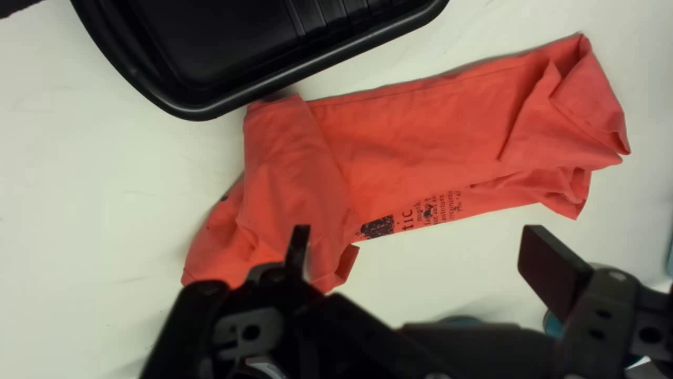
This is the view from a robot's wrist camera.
**What depth does the camera see the point at (295,127) at? Spell it out.**
twenty-nine centimetres

**From the camera, how far is the point at (14,179)? Spell it out.**
thirty-two centimetres

**Compute the depth of the point at (479,130) in camera coordinates. Spell it out.**
thirty-four centimetres

**With the point at (365,347) as zero, what's the depth of the point at (105,311)? Spell it out.**
thirty-four centimetres

**What depth would a depth sensor at the camera report for the point at (500,169)? Spell it out.**
thirty-six centimetres

